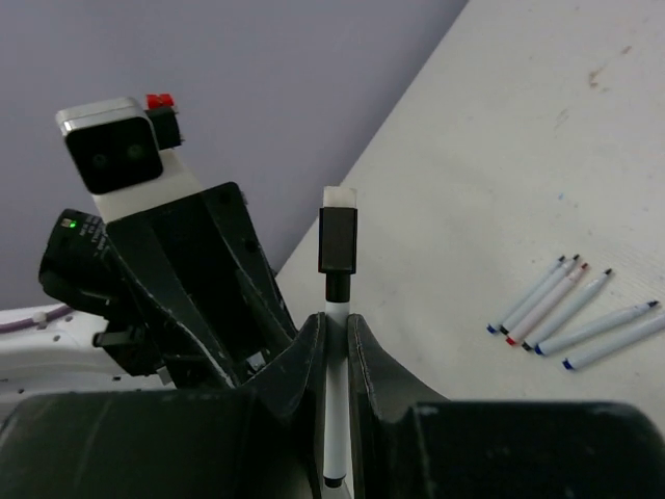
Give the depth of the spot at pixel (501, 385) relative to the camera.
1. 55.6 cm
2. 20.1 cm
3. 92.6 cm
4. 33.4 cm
4
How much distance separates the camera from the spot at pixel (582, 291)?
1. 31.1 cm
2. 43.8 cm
1
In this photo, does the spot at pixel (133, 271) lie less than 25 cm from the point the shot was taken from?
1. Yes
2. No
1
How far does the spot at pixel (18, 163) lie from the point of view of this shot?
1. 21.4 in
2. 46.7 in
1
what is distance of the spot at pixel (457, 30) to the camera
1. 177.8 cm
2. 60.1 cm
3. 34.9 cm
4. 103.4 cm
2
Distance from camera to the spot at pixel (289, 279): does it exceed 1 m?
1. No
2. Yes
1
